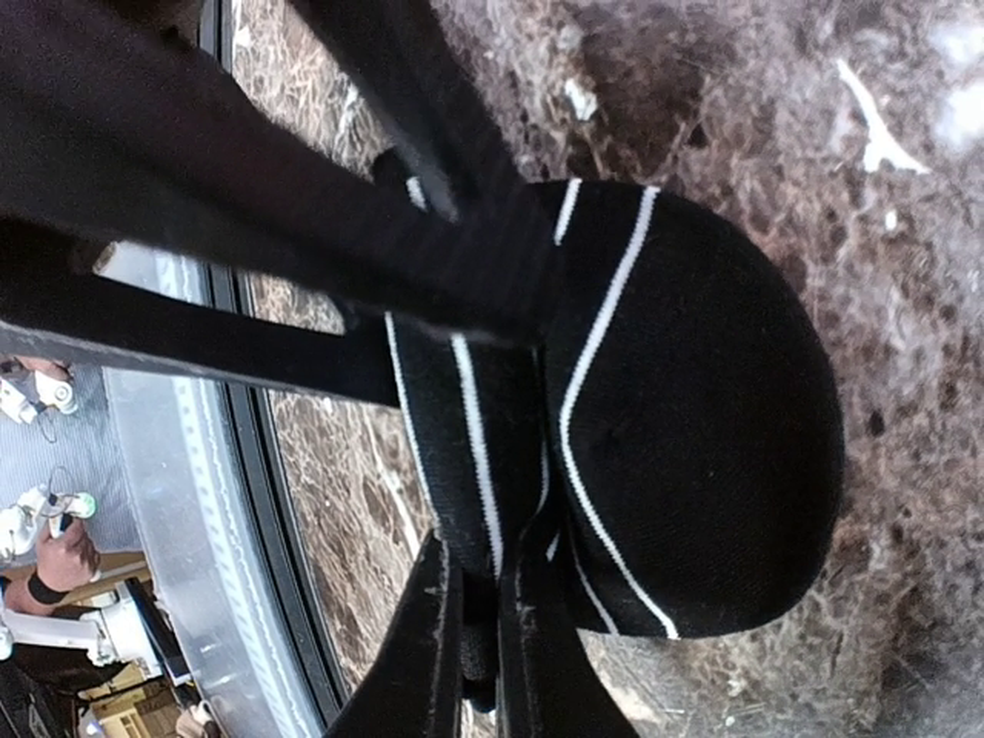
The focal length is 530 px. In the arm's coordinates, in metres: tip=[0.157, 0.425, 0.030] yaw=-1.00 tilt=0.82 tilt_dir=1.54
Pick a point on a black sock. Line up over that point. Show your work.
Black sock: pixel (692, 415)
Where the gripper would land: (552, 518)
Gap right in the picture ≈ 0.028 m
Gap up in the picture ≈ 0.026 m
Picture right, in the arm's axes = (cos(yaw), sin(yaw)) = (cos(-1.00), sin(-1.00)) = (0.540, -0.841)
Picture up, in the arm's axes = (-sin(yaw), cos(yaw)) = (0.841, 0.540)
Move = gap right * picture right + gap up * picture up = 0.028 * (0.540, -0.841) + 0.026 * (0.841, 0.540) = (0.037, -0.010) m
New position = tip + move = (0.157, 0.425) + (0.037, -0.010) = (0.194, 0.415) m
Length of the move = sqrt(0.037^2 + (-0.010)^2) = 0.038 m
Lined up already (within 0.02 m)? 0.038 >= 0.02, so no
